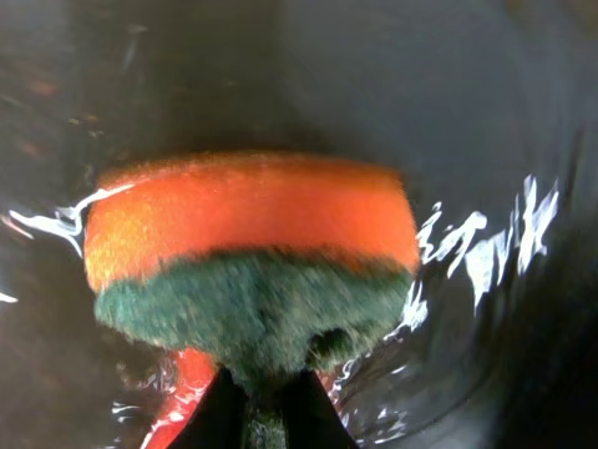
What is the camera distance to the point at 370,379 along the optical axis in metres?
0.106

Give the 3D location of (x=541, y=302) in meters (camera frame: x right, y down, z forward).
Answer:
(0.065, 0.021, 0.113)

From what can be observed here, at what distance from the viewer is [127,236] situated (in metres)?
0.077

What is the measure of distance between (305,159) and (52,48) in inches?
1.91

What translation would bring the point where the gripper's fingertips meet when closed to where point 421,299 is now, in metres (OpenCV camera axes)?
(0.036, -0.016, 0.006)

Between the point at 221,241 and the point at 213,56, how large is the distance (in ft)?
0.109

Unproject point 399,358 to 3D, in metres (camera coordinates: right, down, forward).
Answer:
(0.026, 0.035, 0.106)

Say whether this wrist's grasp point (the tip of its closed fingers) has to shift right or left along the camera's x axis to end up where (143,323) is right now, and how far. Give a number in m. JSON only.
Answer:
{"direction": "left", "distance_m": 0.024}

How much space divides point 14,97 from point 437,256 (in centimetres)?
9.2

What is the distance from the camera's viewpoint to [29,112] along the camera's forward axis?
6.8cm

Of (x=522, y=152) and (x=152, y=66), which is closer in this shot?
(x=152, y=66)

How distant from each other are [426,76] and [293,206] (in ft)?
0.120

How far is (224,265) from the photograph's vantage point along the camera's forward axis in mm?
76

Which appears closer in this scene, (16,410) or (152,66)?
(152,66)

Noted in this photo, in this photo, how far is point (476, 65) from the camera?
0.274ft

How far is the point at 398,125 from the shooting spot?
3.26 inches

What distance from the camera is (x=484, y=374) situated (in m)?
0.117

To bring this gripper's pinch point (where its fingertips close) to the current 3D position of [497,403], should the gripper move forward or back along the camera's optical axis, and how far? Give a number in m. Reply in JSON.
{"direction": "forward", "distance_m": 0.029}

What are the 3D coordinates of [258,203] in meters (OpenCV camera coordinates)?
(-0.008, -0.004, 0.077)

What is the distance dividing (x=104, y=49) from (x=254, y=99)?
0.027 meters

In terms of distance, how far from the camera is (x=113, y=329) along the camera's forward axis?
0.086 m

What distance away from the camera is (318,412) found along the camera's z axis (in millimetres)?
64

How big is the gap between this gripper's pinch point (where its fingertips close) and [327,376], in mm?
15
